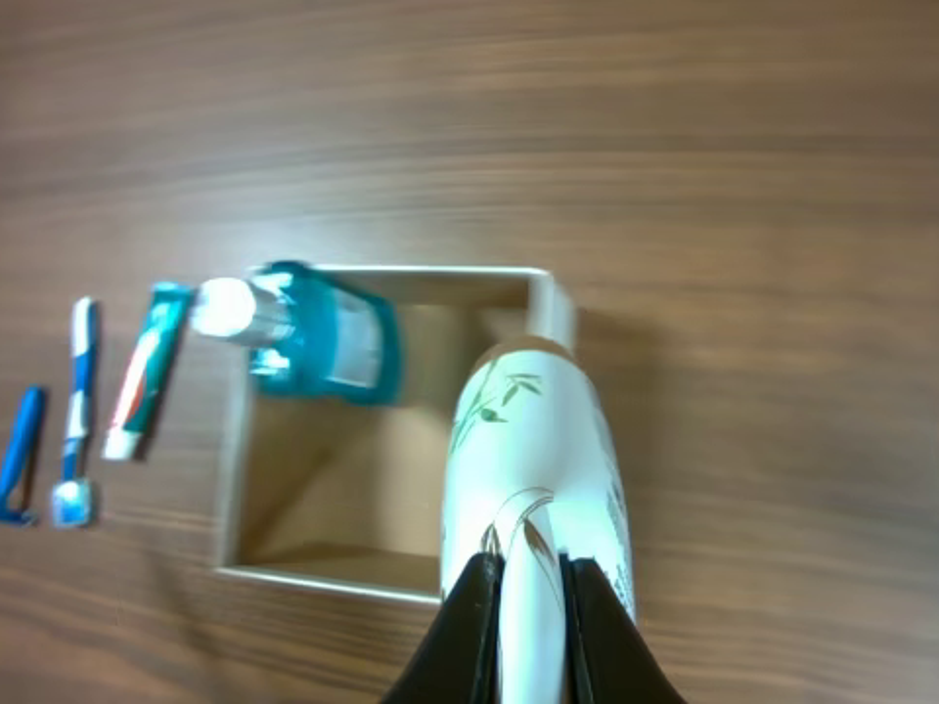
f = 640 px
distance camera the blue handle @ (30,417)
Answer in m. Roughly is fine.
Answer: 0.52m
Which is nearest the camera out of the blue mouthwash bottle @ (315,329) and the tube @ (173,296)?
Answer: The blue mouthwash bottle
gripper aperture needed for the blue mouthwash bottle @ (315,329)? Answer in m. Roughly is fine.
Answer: 0.07m
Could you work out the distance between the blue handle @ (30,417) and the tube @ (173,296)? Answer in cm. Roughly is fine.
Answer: 16cm
